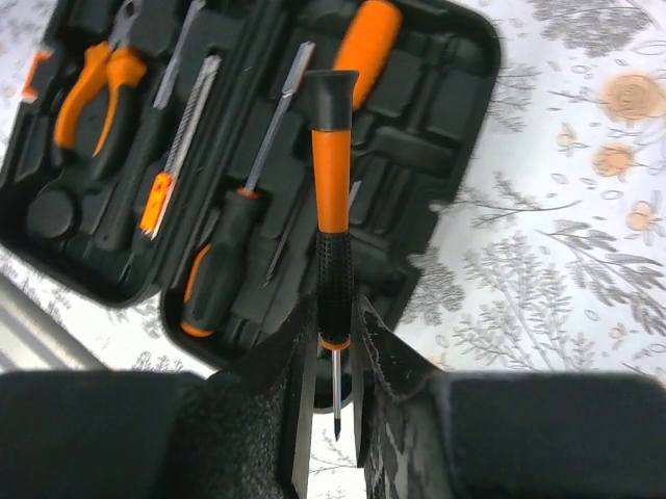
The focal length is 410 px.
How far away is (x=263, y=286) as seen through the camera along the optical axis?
10.24 inches

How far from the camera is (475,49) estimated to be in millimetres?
241

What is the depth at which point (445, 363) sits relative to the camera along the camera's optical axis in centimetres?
25.8

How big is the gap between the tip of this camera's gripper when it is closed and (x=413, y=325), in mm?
127

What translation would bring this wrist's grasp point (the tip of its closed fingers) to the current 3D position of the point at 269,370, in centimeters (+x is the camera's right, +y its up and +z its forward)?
(-1.3, -0.5, -6.9)

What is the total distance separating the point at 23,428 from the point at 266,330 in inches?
8.98

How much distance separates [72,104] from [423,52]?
24.3 centimetres

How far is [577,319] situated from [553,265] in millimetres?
35

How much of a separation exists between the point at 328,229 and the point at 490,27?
174 mm

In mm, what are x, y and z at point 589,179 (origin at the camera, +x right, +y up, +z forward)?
(152, 45, 243)

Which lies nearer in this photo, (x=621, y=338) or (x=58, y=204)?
(x=621, y=338)

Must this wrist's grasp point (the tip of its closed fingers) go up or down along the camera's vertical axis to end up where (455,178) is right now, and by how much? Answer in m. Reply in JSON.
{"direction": "up", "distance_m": 0.061}

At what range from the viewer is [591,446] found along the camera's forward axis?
30mm

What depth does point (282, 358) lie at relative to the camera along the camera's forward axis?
88 mm

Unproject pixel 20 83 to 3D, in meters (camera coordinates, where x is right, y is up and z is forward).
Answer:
(-0.255, 0.137, 0.324)

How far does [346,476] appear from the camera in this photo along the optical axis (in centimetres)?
26.9

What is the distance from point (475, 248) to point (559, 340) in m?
0.074

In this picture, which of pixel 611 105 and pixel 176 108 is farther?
pixel 176 108

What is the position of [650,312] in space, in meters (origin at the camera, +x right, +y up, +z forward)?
(0.184, -0.034, 0.236)

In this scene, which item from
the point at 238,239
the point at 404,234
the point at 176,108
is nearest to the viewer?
the point at 404,234

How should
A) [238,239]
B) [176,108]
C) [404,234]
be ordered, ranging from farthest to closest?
[176,108] > [238,239] > [404,234]

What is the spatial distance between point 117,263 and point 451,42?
0.896 feet

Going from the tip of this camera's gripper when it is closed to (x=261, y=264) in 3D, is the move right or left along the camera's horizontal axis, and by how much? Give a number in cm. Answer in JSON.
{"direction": "left", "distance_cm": 4.8}

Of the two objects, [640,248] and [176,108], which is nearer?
[640,248]

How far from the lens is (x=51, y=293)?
0.317 m

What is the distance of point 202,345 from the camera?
261 millimetres

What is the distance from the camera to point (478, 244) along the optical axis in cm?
25.5
